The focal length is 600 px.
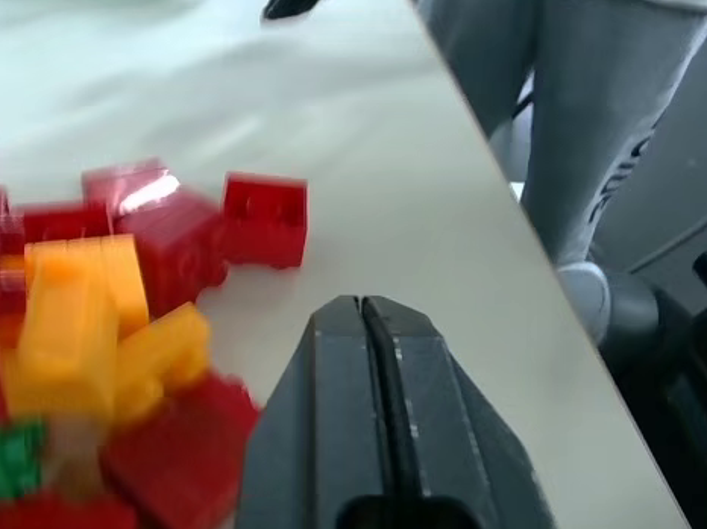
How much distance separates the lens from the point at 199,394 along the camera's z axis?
6.30 inches

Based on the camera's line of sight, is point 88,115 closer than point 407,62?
Yes

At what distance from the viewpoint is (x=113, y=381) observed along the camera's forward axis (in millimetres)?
137

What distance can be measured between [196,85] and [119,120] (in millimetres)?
55

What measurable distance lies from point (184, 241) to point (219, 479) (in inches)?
2.93

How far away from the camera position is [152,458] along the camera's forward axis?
0.468 feet

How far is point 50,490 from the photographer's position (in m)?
0.143

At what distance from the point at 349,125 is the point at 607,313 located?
0.234 meters

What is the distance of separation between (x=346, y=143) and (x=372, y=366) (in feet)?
0.781

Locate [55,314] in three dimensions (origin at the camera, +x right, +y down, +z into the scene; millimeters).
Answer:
(-67, 11, 131)

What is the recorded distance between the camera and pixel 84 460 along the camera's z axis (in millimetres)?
150

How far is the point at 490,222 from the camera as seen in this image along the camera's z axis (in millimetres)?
271

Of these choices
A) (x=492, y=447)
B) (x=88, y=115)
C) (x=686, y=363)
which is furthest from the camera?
(x=686, y=363)

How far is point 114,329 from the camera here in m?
0.146

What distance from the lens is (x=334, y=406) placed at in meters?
0.063

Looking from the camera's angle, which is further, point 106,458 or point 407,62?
point 407,62

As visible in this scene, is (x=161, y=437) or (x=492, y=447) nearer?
(x=492, y=447)

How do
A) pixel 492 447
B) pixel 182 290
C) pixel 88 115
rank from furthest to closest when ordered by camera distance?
1. pixel 88 115
2. pixel 182 290
3. pixel 492 447

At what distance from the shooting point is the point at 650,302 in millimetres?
438

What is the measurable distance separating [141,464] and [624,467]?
0.481 ft

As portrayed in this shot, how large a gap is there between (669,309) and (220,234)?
36.6 centimetres

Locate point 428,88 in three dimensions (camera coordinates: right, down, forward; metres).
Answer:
(0.045, -0.107, 0.368)

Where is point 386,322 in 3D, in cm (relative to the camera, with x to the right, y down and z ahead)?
(0.4, 0.8, 7.9)
